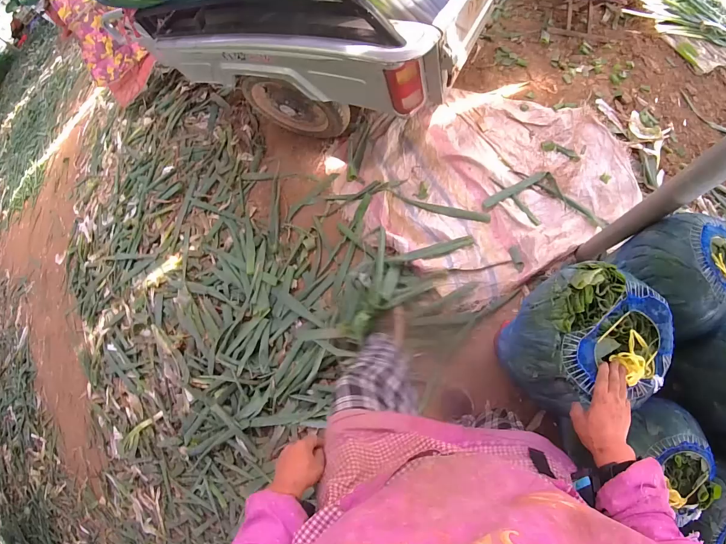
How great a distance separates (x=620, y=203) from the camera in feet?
3.688

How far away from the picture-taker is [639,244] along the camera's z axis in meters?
0.636

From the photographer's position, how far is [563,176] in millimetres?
1187

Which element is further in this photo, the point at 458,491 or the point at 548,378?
the point at 548,378

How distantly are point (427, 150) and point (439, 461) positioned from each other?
3.732 ft

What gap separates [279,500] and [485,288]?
944 millimetres

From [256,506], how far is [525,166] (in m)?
1.299

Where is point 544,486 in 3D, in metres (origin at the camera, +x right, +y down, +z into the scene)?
(0.171, 0.213, 0.289)

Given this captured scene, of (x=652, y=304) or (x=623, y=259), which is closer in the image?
(x=652, y=304)

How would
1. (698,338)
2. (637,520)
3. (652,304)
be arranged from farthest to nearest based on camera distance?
(698,338) > (652,304) > (637,520)

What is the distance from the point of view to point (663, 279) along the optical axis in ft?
1.737

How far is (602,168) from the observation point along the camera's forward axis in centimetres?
114.7

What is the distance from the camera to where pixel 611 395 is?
1.407 ft

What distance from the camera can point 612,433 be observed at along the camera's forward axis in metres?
0.383

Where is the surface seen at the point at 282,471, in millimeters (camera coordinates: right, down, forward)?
(-136, 301, 506)

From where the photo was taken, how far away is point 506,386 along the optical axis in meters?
1.144

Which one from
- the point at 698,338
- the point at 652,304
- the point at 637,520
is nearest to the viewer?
the point at 637,520

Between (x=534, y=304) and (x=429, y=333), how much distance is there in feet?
2.056

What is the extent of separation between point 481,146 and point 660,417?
1071 mm

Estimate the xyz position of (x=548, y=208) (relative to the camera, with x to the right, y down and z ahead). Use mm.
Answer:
(645, -234, 1185)

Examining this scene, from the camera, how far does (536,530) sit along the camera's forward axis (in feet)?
0.629

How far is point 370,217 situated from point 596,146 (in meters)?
0.910
